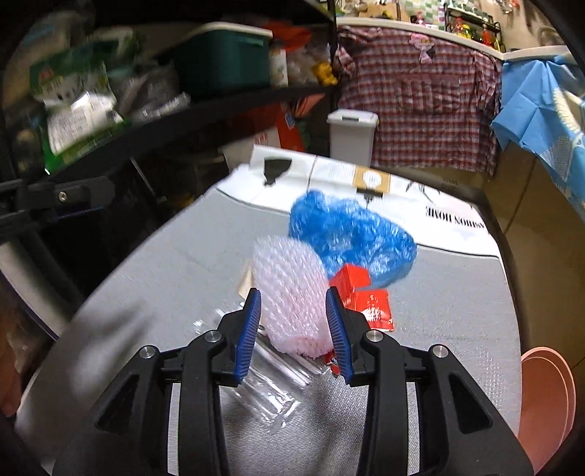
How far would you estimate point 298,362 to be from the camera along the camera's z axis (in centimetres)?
15.2

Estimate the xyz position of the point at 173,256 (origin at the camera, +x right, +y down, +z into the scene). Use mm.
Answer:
(-139, 18, 237)

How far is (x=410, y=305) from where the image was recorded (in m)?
0.183

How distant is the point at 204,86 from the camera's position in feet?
1.141

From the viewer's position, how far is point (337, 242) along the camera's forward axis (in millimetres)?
225

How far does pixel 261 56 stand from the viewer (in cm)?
41.1

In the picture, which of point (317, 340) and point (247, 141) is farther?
point (247, 141)

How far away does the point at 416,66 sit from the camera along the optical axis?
0.627 metres

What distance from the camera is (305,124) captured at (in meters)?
0.906

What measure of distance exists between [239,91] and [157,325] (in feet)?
1.534

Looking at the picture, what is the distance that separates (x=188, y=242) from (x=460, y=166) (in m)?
1.092

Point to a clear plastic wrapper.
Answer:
[270,388]

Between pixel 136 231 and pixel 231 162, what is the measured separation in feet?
0.885

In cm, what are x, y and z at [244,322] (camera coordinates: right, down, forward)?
(-2.0, 3.4, 8.8)

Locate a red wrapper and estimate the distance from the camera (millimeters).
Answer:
(369, 300), 142 millimeters

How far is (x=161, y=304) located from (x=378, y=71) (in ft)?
3.566

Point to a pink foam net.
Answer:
[289,293]

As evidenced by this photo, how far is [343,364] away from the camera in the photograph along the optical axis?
7.1 cm

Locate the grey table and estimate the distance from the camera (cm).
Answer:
(457, 329), 15.3 cm

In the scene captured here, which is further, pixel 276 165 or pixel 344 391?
pixel 276 165

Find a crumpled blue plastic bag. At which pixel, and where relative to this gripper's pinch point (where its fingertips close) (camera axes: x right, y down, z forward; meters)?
[351,237], offset (0.060, -0.039, 0.098)

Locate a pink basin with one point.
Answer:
(544, 395)
